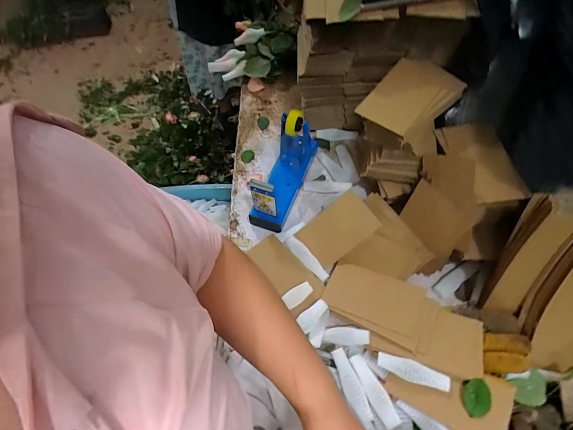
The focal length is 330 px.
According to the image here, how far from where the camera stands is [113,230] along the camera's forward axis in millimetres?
196

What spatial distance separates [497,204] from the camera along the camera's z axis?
18.69 inches

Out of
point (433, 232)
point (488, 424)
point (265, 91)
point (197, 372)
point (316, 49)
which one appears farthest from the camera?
point (265, 91)

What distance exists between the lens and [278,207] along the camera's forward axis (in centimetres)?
61.6

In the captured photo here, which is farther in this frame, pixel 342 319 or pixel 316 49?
pixel 316 49

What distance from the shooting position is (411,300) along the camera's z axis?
504 millimetres

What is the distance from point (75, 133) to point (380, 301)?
0.450 meters

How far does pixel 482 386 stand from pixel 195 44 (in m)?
2.182

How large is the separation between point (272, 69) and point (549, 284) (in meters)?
0.730

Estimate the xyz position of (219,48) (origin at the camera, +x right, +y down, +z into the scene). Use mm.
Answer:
(-422, -1048, 2107)

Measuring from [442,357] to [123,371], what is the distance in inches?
16.32

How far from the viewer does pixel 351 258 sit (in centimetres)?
55.3

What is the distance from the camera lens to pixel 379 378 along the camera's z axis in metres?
0.461

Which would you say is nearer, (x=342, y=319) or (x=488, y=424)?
(x=488, y=424)

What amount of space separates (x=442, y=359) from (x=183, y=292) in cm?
37.2

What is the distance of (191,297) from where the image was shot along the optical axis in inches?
10.01

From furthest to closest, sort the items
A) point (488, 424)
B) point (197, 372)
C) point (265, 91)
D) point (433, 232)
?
point (265, 91), point (433, 232), point (488, 424), point (197, 372)

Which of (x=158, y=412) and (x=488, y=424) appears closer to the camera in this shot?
(x=158, y=412)

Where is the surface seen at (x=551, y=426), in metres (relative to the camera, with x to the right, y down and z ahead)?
(0.332, 0.265, 0.418)

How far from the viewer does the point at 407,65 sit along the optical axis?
1.700 feet

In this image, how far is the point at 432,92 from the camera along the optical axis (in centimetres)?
48.7

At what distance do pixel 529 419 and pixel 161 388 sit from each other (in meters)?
0.470

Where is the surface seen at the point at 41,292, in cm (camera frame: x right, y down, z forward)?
(-11.1, 3.5, 15.2)
